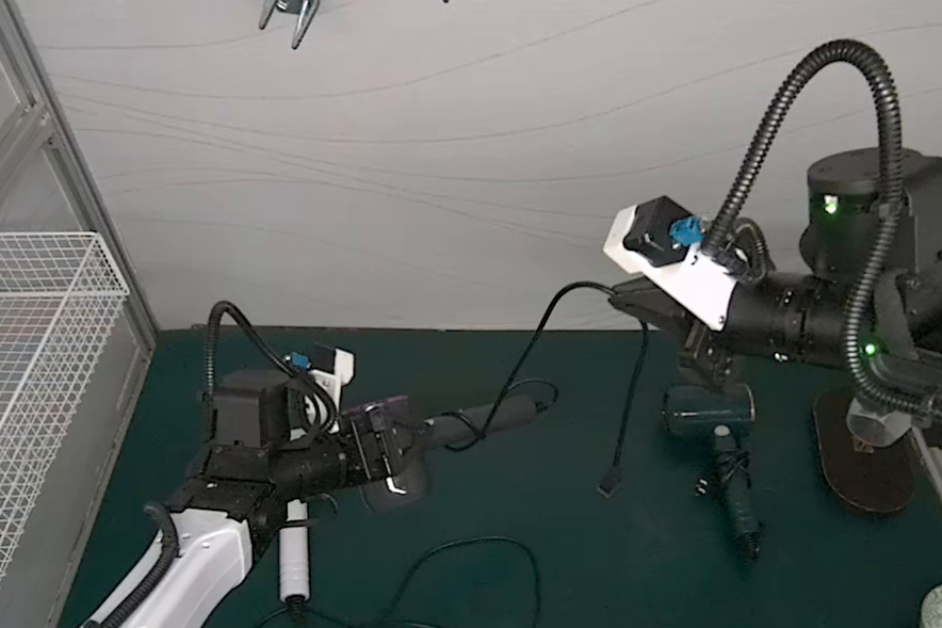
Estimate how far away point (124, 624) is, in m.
0.488
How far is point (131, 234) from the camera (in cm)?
111.7
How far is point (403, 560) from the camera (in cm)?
98.4
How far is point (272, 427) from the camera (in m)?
0.679
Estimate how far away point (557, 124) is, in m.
0.993
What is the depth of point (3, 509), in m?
0.618
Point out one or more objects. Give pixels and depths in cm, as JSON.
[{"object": "green hair dryer", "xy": [750, 517], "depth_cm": 99.1}]
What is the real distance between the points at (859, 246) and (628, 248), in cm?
12.5
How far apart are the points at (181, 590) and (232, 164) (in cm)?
67.5
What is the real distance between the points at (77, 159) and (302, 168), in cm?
28.5
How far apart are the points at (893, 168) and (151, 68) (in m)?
0.891
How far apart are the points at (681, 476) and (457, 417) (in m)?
0.349
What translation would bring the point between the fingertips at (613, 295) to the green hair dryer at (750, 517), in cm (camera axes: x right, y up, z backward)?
23.7, -22.4, -40.6
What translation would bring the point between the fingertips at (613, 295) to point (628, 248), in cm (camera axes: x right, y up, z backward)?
-1.0, 1.1, 12.0
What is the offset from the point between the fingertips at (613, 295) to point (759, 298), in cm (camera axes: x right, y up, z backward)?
7.4, -1.6, 10.4
